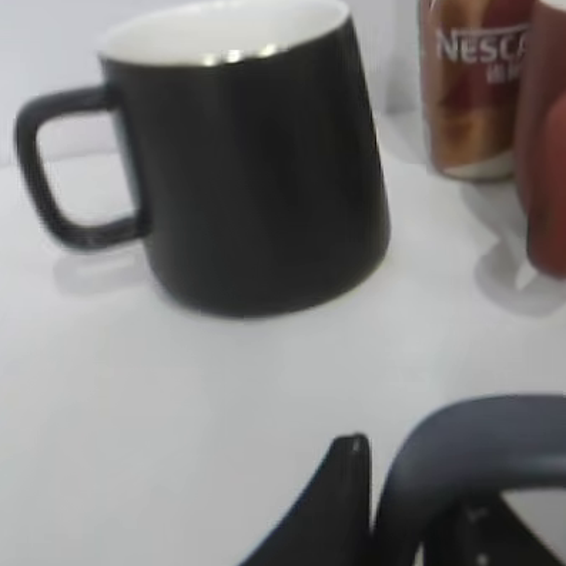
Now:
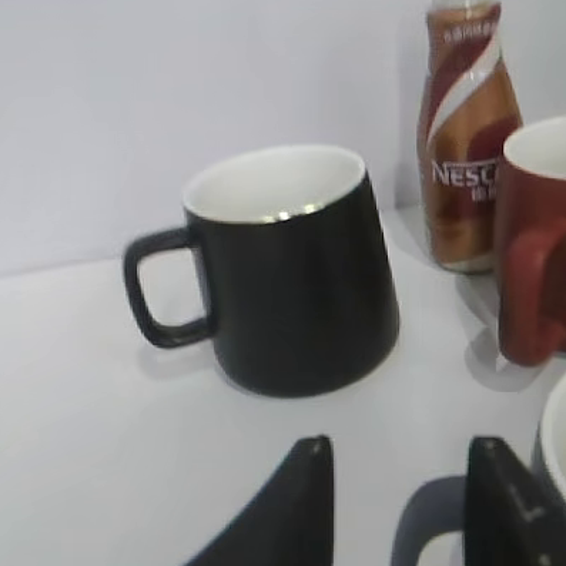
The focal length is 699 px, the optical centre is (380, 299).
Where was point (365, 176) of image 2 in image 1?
[349, 22]
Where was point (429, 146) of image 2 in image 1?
[434, 9]
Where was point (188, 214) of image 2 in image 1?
[104, 64]
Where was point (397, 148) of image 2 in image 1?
[390, 36]
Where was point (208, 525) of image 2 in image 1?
[120, 482]
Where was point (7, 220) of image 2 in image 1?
out of view
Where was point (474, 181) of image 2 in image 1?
[490, 56]
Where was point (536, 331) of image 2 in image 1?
out of view
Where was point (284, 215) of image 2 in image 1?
[233, 57]
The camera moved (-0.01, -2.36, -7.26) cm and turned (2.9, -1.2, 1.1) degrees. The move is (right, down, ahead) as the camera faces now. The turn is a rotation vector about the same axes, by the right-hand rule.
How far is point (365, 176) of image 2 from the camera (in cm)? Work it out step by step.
In image 1: (349, 22)
Lens distortion: small
With the camera's turn undone = (349, 22) rotated by (-2.9, 1.2, -1.1) degrees = (359, 63)
Shift in y = 63 - 176 = -113 px
Pixels from centre = 63 - 299 = -236 px
Depth = (focal length × move down - pixels from centre × move ahead) / shift = (699 × (-2.36) - (-236) × (-7.26)) / (-113) = (-1649.64 - 1713.36) / (-113) = -3363 / (-113) = 29.8 cm
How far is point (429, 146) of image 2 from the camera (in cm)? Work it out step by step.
In image 1: (434, 9)
Lens distortion: small
With the camera's turn undone = (434, 9) rotated by (-2.9, 1.2, -1.1) degrees = (442, 48)
Shift in y = 48 - 146 = -98 px
Pixels from centre = 48 - 299 = -251 px
Depth = (focal length × move down - pixels from centre × move ahead) / shift = (699 × (-2.36) - (-251) × (-7.26)) / (-98) = (-1649.64 - 1822.26) / (-98) = -3471.9 / (-98) = 35.4 cm
